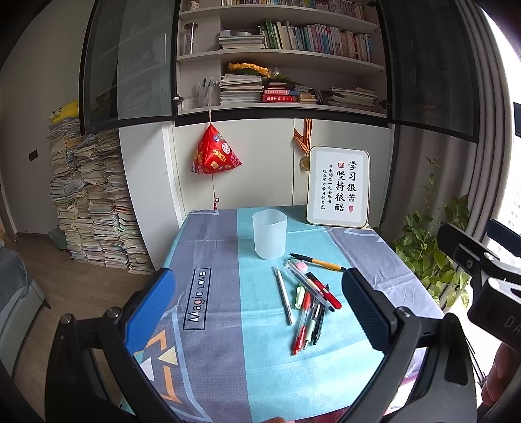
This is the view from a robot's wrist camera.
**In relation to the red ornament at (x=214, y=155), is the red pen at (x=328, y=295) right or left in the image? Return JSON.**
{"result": "right"}

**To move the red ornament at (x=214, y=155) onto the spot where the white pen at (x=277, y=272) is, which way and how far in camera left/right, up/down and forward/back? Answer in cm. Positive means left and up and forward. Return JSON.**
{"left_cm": -20.3, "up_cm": -33.3, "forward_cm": -27.5}

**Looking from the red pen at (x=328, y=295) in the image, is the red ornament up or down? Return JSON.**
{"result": "up"}

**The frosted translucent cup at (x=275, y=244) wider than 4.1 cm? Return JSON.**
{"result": true}

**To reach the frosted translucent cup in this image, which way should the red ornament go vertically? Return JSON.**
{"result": "down"}

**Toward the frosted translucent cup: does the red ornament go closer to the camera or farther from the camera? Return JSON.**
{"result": "closer"}

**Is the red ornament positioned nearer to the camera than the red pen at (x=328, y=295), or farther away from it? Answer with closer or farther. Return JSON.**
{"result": "farther"}

